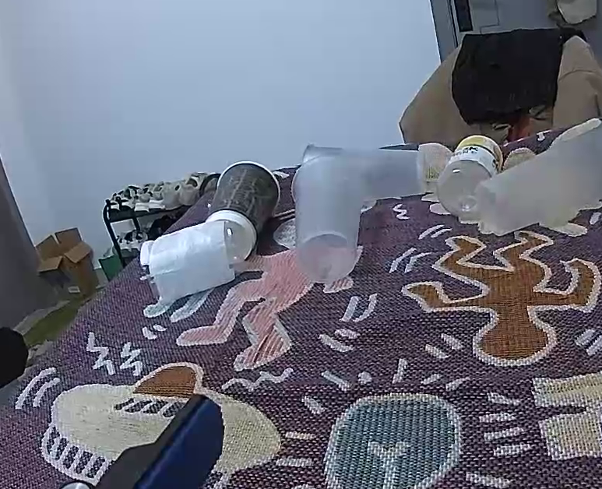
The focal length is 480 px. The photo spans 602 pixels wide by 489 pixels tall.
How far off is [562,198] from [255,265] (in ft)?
1.12

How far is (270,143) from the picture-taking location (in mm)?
2094

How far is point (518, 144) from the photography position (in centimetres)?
58.8

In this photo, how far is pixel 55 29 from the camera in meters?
2.14

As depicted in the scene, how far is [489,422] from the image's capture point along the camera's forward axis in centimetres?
24.8

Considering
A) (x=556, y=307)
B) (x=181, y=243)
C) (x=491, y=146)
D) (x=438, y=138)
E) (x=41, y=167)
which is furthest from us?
(x=41, y=167)

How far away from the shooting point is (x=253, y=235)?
0.55 metres

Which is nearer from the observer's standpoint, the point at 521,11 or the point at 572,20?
the point at 572,20

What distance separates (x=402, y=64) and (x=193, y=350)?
5.432ft

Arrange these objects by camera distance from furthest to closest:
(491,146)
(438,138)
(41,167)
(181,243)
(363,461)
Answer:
(41,167) → (438,138) → (491,146) → (181,243) → (363,461)

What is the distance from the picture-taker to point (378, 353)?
1.121ft

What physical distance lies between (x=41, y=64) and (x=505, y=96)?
2.41 meters

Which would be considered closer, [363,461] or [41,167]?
[363,461]

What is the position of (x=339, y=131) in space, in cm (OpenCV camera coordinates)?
(15.1, -47.7, 198.2)

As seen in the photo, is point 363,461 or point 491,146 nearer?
point 363,461

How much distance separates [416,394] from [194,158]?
209.4 cm

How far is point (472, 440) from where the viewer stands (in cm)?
24.1

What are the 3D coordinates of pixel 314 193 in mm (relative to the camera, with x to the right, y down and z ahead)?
(14, -55, 518)

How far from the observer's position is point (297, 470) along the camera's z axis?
26.3 cm

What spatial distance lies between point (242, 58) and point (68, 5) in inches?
43.09

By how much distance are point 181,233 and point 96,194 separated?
227.5 centimetres

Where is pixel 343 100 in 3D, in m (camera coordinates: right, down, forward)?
(0.158, -0.593, 1.917)

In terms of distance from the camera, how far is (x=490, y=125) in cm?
107.7
